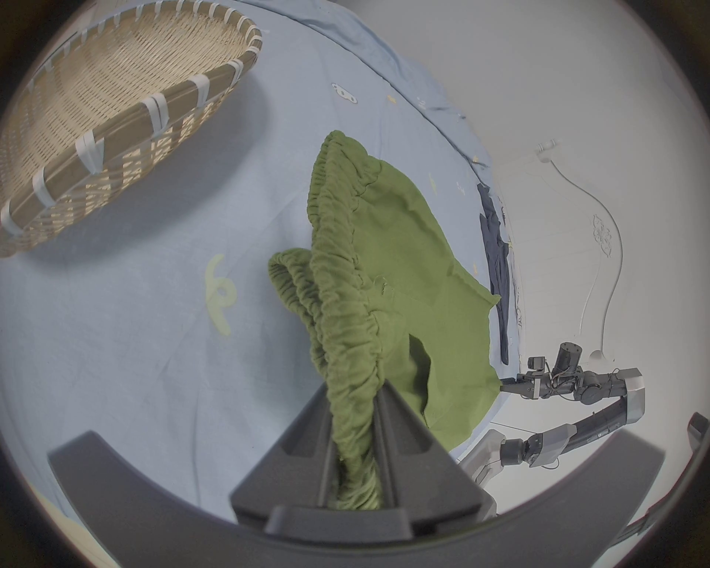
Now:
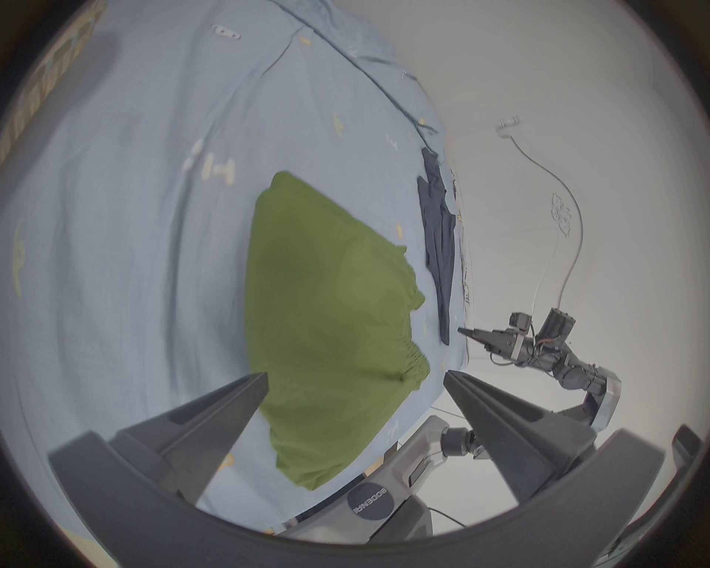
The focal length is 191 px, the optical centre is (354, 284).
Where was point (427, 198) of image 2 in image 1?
[487, 233]
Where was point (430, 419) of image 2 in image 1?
[490, 432]
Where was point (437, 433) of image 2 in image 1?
[497, 443]
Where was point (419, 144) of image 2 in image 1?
[475, 181]
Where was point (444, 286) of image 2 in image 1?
[504, 311]
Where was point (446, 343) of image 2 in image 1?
[506, 362]
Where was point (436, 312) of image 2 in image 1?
[498, 336]
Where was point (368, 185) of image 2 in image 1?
[455, 233]
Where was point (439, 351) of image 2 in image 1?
[501, 369]
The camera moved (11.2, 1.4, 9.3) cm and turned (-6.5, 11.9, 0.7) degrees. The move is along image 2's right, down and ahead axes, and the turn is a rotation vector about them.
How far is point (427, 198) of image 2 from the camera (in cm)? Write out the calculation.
Match in image 1: (487, 233)
Lens distortion: too large to triangulate
Depth by eye ≈ 53.1 cm
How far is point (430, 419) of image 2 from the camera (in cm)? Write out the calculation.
Match in image 1: (490, 432)
Lens distortion: too large to triangulate
Depth by eye ≈ 46.7 cm
